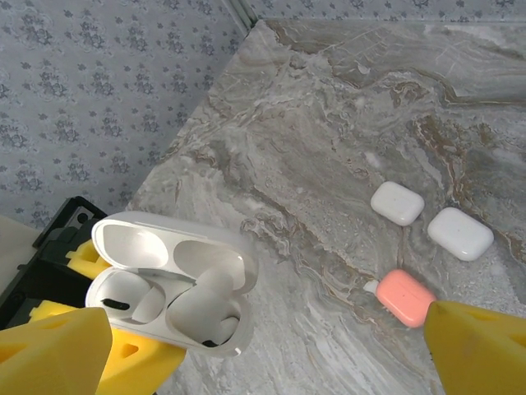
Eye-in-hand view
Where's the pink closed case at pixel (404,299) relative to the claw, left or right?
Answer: right
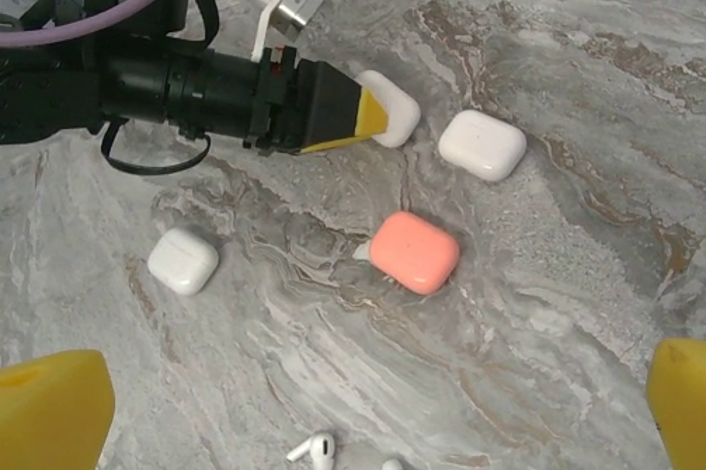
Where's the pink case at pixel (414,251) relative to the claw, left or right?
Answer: right
